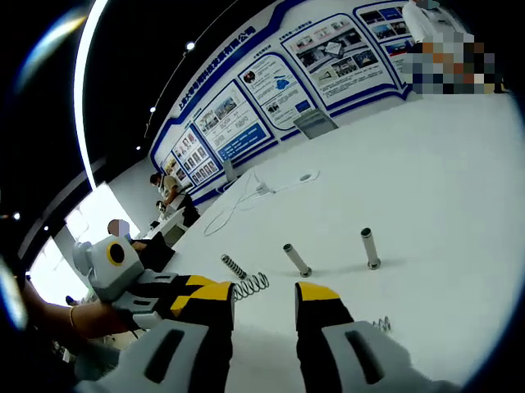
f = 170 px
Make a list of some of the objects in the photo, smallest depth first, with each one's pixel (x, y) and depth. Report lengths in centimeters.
metal spring: [385, 325], 9.4 cm
metal pin: [374, 262], 16.0 cm
metal pin: [305, 271], 21.7 cm
metal spring: [225, 259], 27.7 cm
white power strip: [262, 189], 60.3 cm
white power adapter: [262, 188], 60.4 cm
information display board: [271, 82], 183.2 cm
information display board: [230, 124], 249.8 cm
information display board: [198, 165], 339.5 cm

